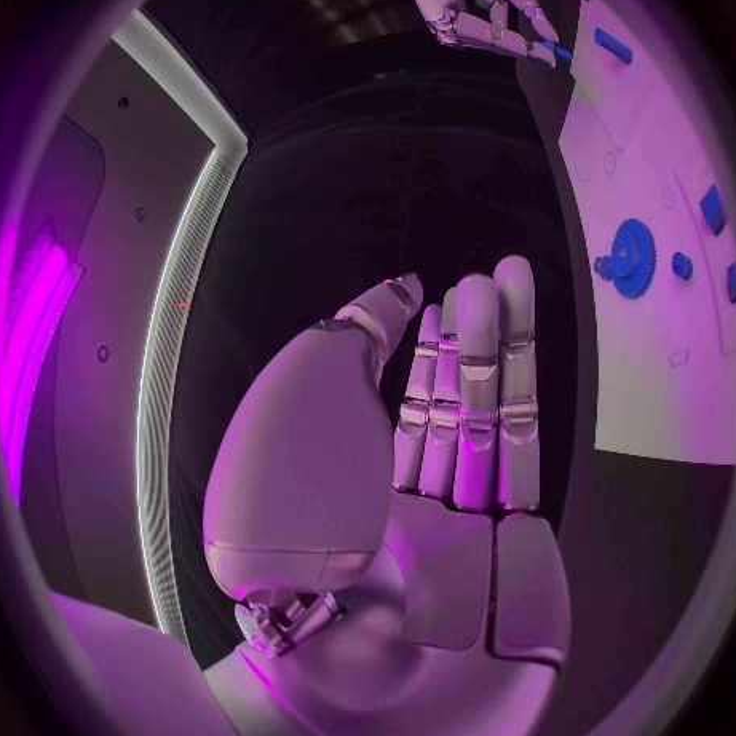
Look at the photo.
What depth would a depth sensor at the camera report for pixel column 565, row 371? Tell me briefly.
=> Maybe 0.387 m.
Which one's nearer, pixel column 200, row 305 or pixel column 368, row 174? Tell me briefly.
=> That would be pixel column 368, row 174.
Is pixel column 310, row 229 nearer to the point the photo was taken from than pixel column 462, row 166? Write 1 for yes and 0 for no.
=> 0
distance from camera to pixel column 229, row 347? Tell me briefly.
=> The depth is 0.810 m.
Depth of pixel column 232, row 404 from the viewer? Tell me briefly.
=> Looks like 0.761 m.
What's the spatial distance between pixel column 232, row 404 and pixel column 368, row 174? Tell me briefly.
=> That's roughly 0.855 m.
